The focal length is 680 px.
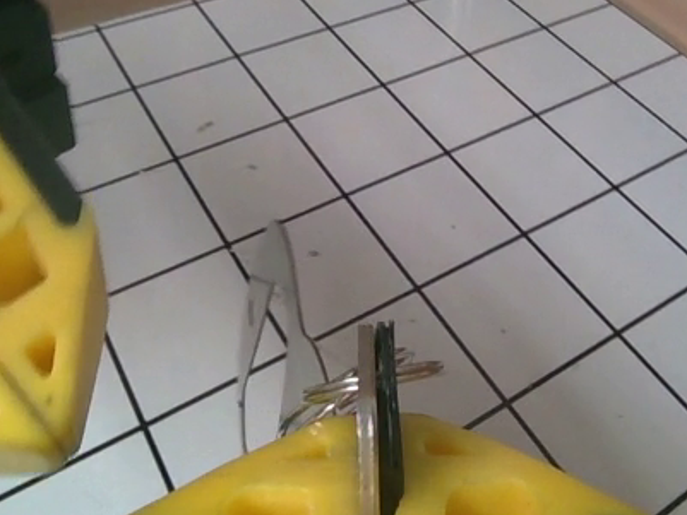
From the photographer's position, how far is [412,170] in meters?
0.549

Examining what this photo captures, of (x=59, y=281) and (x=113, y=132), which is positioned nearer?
(x=59, y=281)

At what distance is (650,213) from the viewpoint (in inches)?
20.99

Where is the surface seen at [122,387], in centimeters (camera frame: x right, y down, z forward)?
(-13.7, 8.0, 43.0)

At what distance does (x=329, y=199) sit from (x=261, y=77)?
158 millimetres

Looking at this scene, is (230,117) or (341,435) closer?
(341,435)

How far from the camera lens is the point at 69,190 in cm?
11.5

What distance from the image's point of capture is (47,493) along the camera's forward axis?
390 mm

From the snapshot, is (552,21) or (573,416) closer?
(573,416)

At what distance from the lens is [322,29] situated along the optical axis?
65.8cm

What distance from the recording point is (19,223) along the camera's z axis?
11.0cm

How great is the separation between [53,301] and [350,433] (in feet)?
0.180

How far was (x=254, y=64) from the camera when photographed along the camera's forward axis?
2.042ft

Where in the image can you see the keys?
(364, 378)

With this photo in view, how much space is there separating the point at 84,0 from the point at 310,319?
453mm

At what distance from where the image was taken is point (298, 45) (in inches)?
25.32

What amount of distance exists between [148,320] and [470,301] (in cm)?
22.0

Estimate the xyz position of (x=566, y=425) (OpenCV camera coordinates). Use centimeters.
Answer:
(13.9, 10.4, 42.6)
